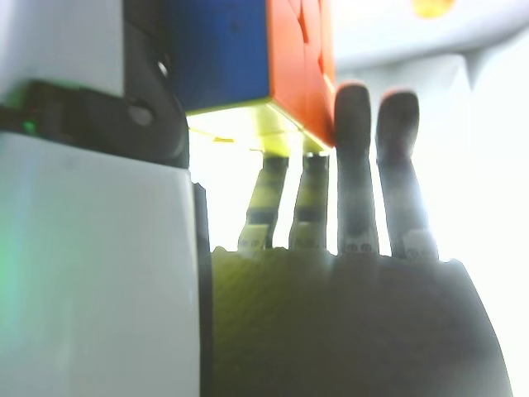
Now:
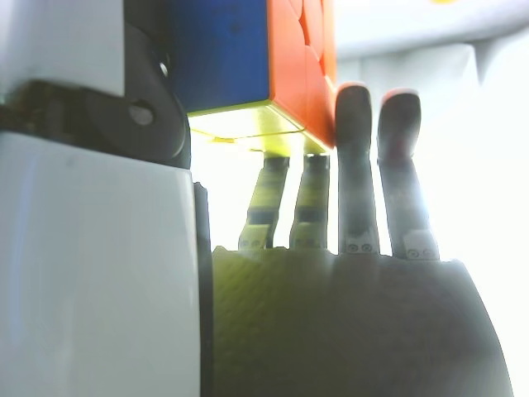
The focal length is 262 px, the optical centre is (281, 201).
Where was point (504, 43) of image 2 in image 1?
[493, 52]
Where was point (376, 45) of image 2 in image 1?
[370, 57]
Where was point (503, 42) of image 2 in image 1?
[492, 51]
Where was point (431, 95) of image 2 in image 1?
[425, 103]
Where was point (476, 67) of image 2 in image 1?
[467, 76]
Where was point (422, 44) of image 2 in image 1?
[415, 55]
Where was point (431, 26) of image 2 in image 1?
[422, 39]
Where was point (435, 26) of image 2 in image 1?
[426, 38]
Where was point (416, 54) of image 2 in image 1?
[409, 64]
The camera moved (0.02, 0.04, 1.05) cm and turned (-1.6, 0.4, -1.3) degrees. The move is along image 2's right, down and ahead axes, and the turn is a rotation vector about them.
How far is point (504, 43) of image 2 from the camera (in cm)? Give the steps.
Same point in image 1: (493, 52)
Lens distortion: too large to triangulate
Depth ≈ 26.6 cm
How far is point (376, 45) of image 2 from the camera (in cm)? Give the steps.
Same point in image 1: (370, 57)
Lens distortion: small
With the camera's turn undone = (370, 57) rotated by (1.6, -0.4, 1.3) degrees = (373, 50)
Disparity in y = 50 - 45 = 5 px, too small to triangulate
Depth ≈ 30.8 cm
